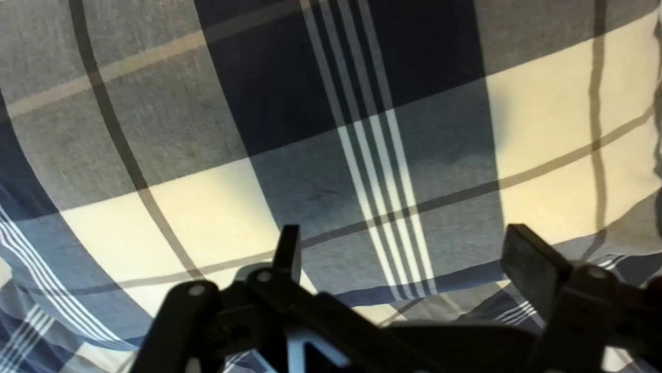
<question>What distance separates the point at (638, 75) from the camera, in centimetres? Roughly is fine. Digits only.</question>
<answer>26</answer>
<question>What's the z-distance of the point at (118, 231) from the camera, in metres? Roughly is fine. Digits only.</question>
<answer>0.27</answer>
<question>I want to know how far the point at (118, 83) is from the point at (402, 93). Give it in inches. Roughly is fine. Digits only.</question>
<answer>7</answer>
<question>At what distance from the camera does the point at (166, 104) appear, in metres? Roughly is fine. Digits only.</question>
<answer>0.23</answer>
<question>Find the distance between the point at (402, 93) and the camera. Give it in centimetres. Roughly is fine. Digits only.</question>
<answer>23</answer>
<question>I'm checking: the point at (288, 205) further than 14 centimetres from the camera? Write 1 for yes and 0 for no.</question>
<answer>1</answer>
